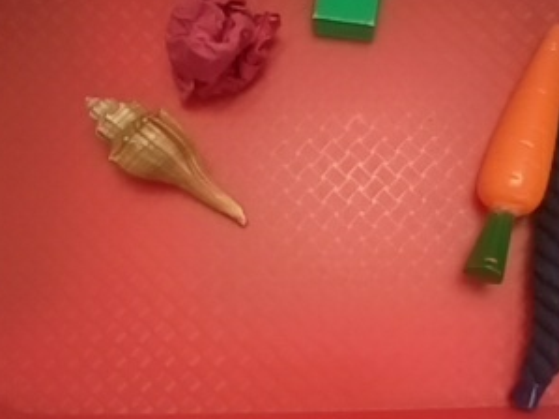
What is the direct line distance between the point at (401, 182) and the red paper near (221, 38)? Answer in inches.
roughly 4.0 inches
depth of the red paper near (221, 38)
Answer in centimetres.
roughly 28.1 centimetres
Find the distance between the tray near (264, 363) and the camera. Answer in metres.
roughly 0.275 metres
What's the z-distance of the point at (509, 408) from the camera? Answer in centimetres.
roughly 25.7 centimetres
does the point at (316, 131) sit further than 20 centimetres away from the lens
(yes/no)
yes
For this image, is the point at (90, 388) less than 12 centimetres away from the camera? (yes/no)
no
